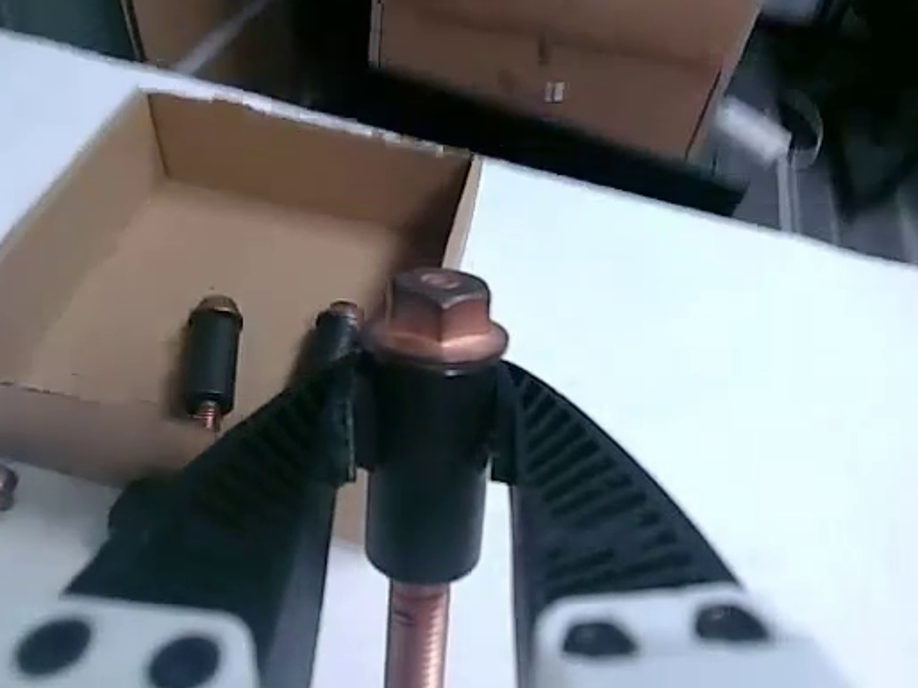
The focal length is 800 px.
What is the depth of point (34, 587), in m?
0.246
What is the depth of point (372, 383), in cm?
12.4
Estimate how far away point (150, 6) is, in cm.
112.9
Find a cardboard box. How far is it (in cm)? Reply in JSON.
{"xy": [195, 199], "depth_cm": 36.9}
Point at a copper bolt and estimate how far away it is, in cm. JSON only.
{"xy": [417, 610], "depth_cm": 13.7}
